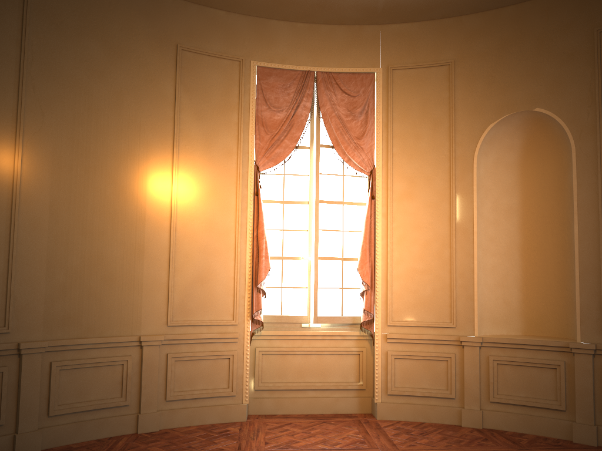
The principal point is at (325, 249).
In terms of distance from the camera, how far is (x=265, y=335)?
562 cm

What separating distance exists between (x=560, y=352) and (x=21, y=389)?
4664 millimetres

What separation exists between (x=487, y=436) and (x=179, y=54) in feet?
15.6

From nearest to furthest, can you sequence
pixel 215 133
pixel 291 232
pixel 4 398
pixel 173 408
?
pixel 4 398 → pixel 173 408 → pixel 215 133 → pixel 291 232

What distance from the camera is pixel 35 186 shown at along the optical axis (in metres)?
4.33

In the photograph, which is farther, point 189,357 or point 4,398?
point 189,357

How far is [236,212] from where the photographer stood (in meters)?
5.40

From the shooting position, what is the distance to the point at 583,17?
4.92 metres

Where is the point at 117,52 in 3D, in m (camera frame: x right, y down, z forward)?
(-1.95, -1.85, 4.90)

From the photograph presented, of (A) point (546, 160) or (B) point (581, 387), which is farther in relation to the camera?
(A) point (546, 160)

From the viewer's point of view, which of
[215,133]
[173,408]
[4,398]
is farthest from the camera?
[215,133]

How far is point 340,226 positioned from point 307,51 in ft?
6.43

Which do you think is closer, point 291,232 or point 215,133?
point 215,133

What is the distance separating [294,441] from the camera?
15.1ft

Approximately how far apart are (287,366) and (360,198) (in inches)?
79.3

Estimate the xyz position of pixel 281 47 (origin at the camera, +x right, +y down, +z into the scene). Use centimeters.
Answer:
(-47, -219, 567)

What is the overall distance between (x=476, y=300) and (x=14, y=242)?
419 centimetres

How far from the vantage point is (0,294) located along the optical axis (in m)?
4.10

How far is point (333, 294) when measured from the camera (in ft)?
18.6

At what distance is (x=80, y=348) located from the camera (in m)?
4.53

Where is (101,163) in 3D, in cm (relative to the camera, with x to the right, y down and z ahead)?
(-204, -78, 475)

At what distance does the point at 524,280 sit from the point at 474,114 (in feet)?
5.96

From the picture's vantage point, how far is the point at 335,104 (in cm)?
572
